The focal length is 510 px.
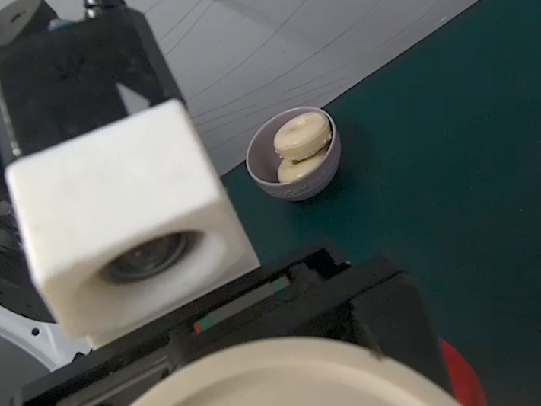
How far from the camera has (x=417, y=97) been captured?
660mm

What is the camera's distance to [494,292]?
0.472 m

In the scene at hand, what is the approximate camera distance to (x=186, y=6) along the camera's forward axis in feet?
2.074

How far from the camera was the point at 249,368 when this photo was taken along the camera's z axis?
7.9cm

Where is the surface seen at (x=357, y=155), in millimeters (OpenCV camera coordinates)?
(112, -57, 643)

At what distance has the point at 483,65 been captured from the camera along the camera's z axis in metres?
0.643

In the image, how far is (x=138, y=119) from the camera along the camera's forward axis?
0.253 feet

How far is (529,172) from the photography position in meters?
0.528

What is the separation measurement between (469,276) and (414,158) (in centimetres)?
16.1

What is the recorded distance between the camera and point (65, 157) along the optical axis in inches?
2.94

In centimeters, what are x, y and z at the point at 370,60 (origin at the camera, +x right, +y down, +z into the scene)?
(15.5, -20.3, 76.5)

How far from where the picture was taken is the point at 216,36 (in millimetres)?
667

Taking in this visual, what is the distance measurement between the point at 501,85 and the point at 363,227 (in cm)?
24.2

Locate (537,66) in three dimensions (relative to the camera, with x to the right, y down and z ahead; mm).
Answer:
(327, -156, 606)
